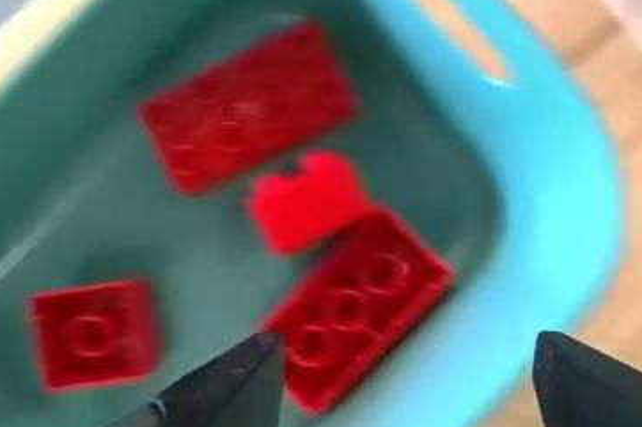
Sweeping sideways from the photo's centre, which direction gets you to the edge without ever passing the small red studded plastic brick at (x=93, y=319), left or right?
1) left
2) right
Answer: 2) right
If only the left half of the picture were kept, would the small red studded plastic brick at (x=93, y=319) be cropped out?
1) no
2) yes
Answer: 1) no
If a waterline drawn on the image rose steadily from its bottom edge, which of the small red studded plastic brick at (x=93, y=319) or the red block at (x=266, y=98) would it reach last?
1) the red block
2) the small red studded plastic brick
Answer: 1) the red block
